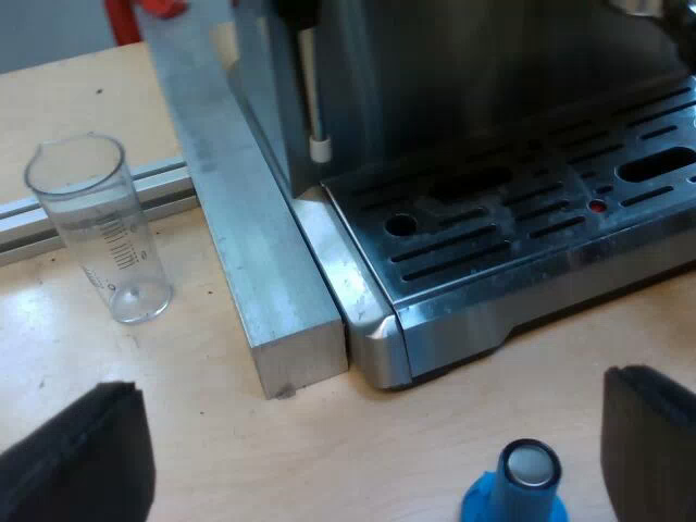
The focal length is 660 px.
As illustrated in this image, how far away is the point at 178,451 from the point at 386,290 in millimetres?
145

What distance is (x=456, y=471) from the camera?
0.348 metres

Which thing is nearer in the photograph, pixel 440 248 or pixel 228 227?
pixel 440 248

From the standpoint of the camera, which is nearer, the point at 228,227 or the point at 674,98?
the point at 228,227

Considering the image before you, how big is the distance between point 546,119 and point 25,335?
14.71 inches

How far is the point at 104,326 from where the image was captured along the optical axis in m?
0.430

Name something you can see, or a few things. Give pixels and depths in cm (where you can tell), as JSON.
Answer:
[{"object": "ribbed aluminium rail", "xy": [163, 189], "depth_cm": 48.0}, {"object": "measuring glass", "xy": [100, 227]}, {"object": "square grey metal bar", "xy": [261, 272], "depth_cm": 38.2}, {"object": "blue tamper", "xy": [517, 484], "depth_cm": 26.9}, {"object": "espresso machine", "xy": [522, 218], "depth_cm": 39.0}, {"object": "pale wooden table", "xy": [218, 457], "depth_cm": 36.2}]

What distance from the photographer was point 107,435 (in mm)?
102

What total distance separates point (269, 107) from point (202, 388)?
178 millimetres

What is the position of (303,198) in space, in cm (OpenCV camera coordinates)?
(-3.4, -5.0, 42.0)

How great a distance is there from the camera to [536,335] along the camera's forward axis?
0.402 meters

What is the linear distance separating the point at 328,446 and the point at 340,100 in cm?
19.8

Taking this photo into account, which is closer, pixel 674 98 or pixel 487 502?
pixel 487 502

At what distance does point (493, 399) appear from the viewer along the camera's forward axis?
0.375 metres

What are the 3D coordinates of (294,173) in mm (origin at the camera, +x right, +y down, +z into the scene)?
(-39, -65, 412)

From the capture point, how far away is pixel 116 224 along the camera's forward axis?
36.5cm

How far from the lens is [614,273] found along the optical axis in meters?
0.384

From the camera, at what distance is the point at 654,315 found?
406 mm
